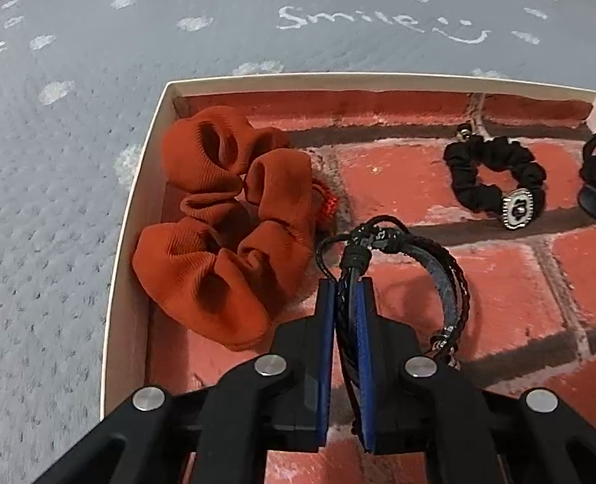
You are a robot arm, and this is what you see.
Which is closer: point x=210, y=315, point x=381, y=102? Point x=210, y=315.
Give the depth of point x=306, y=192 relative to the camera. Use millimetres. Approx. 169 mm.
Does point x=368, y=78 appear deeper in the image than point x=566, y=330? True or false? True.
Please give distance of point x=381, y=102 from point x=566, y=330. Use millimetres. Approx. 178 mm.
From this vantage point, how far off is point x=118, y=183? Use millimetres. Approx. 220 mm.
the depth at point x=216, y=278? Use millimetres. Approx. 143 mm.
